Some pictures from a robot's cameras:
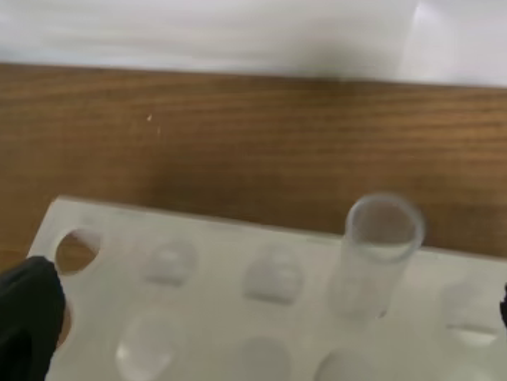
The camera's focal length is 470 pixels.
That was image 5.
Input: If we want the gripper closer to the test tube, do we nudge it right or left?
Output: right
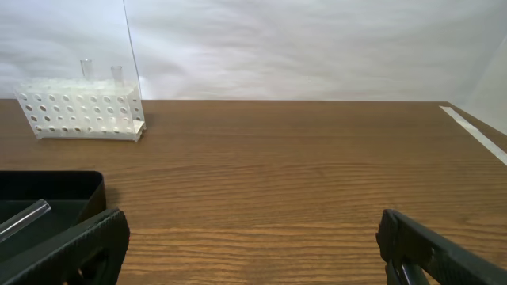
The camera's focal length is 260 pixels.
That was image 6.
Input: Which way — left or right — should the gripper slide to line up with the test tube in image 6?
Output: left
